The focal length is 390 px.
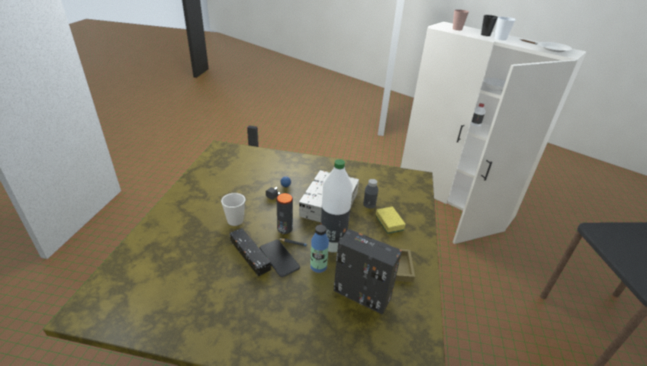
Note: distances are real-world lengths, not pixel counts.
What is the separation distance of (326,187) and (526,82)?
3.697ft

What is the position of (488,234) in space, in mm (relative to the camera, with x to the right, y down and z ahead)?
(957, 298, 2235)

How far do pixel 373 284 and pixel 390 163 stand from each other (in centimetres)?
192.1

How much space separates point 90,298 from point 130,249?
0.620 feet

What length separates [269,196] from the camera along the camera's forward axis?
1.431 m

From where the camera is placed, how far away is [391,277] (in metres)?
0.960

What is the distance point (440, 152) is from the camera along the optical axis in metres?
2.341

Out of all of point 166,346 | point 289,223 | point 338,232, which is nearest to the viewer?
point 166,346

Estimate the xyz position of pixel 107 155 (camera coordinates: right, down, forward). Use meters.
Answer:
(-1.258, -0.162, 2.244)

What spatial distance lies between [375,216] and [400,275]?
0.299 m

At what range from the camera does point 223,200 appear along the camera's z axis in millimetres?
1290

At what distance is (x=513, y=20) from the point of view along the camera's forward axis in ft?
6.242

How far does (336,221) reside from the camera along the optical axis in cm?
115.6

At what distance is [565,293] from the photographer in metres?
1.912

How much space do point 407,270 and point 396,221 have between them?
19.7 centimetres

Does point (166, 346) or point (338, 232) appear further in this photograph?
point (338, 232)

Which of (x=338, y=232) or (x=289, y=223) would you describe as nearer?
(x=338, y=232)

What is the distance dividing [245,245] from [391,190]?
2.082ft

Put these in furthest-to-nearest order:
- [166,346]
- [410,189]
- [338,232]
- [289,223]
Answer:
[410,189] → [289,223] → [338,232] → [166,346]

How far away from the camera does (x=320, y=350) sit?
37.43 inches

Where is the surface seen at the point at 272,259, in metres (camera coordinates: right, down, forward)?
(-0.155, 0.234, 1.179)

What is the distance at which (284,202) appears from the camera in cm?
121.0

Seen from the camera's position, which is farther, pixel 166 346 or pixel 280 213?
pixel 280 213
